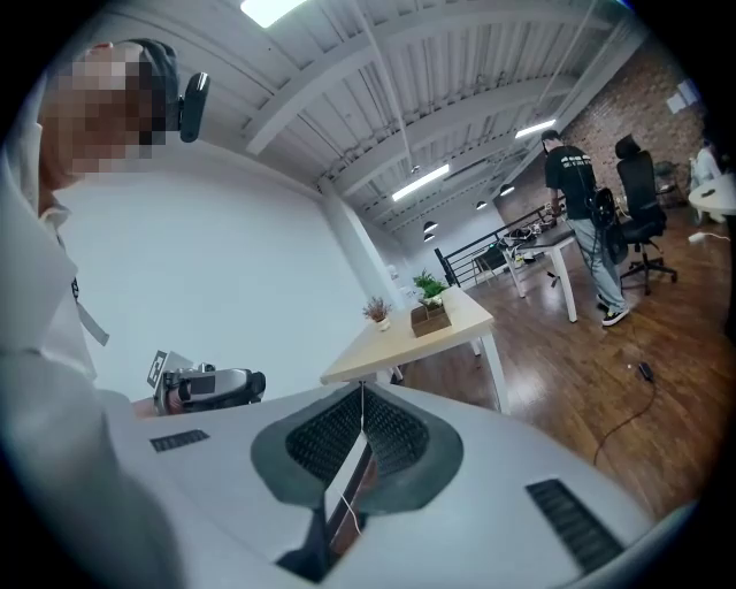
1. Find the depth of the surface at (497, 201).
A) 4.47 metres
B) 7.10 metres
A
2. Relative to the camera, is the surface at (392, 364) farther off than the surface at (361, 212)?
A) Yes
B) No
B
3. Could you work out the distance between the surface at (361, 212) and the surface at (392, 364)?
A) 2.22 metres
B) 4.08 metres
B
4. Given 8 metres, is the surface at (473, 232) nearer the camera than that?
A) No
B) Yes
B
